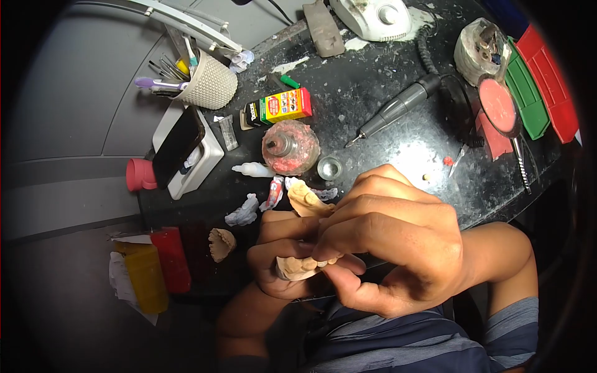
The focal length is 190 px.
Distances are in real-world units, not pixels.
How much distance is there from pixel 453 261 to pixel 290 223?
0.386 feet

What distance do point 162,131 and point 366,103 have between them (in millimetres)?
414

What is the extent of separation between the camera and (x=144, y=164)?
1.156 ft

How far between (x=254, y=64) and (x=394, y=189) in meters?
0.341

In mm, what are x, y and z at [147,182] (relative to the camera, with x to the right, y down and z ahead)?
(-349, -33, 352)

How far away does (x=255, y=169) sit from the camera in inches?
10.07

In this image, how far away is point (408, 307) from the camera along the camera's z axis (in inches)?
3.88

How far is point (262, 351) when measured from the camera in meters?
0.261

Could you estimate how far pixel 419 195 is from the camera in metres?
0.107

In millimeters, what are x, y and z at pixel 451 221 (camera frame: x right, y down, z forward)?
(88, 14, 80)

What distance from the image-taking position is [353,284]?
0.398ft

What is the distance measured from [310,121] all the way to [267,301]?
0.273 metres

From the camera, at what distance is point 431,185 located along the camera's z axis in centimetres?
21.7

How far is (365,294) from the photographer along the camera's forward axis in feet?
0.378

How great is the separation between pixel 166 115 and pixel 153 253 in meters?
0.294

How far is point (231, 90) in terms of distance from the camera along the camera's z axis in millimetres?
300

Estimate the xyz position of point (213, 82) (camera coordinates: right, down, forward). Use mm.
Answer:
(-135, -189, 254)

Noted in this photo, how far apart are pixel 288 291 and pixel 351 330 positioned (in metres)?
0.242
